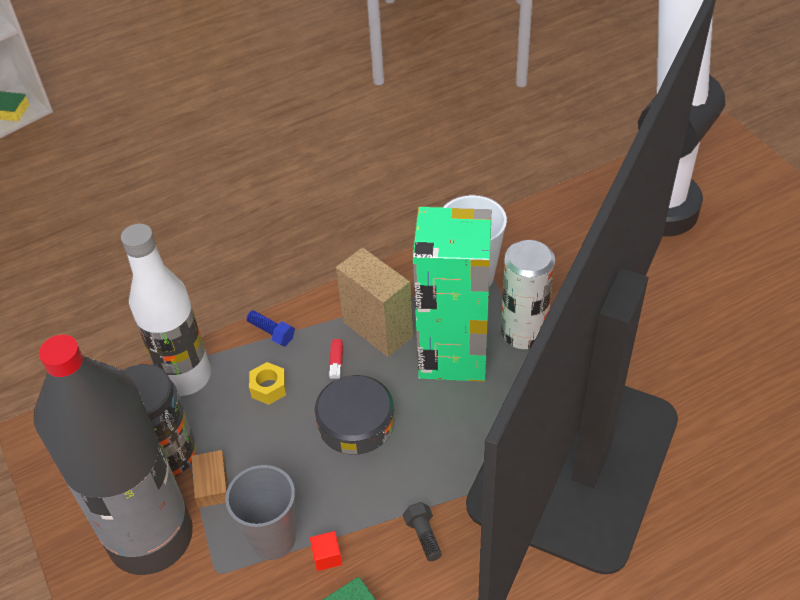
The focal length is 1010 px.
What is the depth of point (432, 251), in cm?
99.0
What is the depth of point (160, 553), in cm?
98.3
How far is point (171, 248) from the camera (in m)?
2.34
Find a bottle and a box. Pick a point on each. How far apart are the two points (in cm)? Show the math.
Bottle: pixel (111, 458), depth ≈ 84.7 cm
Box: pixel (452, 292), depth ≈ 102.2 cm
Difference in the image plane ≈ 32.6 cm
Depth difference = 102.2 - 84.7 = 17.5 cm
Straight-line distance = √(difference in the image plane² + depth difference²) = √(32.6² + 17.5²) = 37.0 cm
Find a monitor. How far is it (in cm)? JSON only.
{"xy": [590, 375], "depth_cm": 89.9}
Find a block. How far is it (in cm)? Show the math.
Position in the image: (209, 478)
Edge pixels: (207, 453), (212, 504)
Size in pixels = √((212 - 207)² + (504 - 453)²) = 51 px
Physical size ≈ 5.4 cm
Depth = focal length · physical size / size in pixels = 1010 · 5.4 / 51 = 106.9 cm
